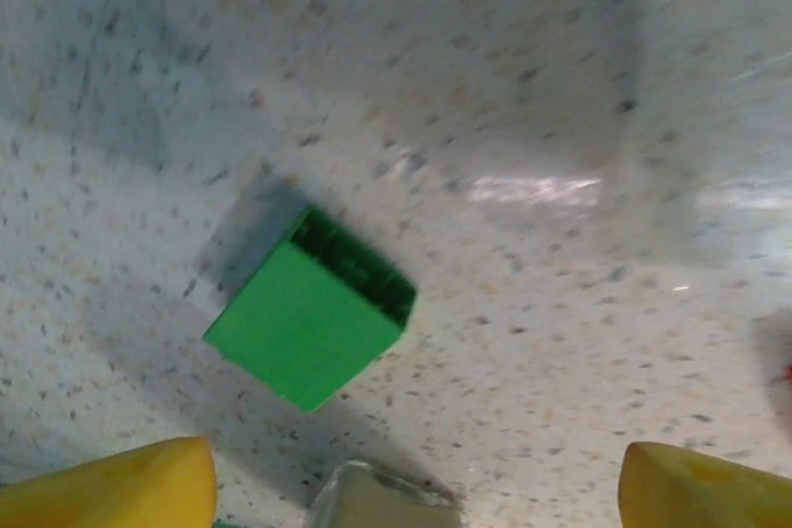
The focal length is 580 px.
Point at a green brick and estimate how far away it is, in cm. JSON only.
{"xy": [310, 323], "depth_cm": 12.5}
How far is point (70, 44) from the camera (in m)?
0.117
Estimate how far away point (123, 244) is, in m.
0.143
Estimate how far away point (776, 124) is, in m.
0.097
